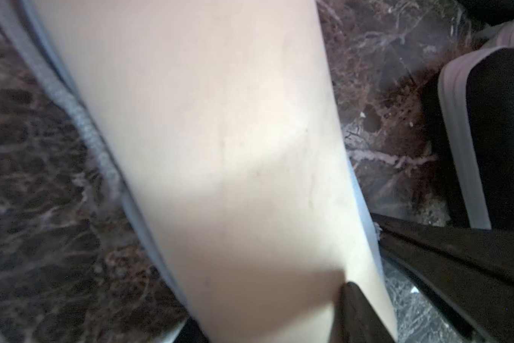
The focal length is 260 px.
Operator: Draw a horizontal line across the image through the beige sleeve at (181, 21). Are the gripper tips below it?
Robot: Yes.
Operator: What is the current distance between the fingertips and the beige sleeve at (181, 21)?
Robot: 0.089 meters from the fingertips.
